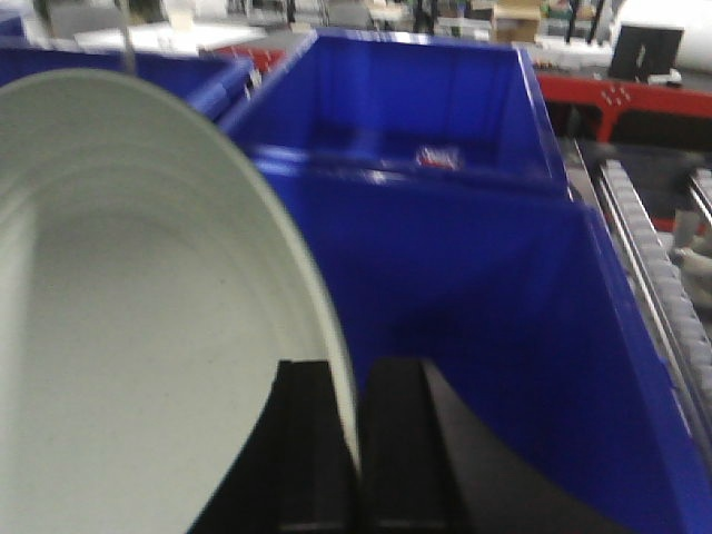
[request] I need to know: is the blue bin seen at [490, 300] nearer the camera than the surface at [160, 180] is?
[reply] nope
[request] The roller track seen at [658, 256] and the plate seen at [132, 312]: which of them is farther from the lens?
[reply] roller track
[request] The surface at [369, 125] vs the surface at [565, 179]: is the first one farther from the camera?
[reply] yep
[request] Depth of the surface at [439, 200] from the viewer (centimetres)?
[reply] 51.4
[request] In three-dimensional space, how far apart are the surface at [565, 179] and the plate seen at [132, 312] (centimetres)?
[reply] 44.2
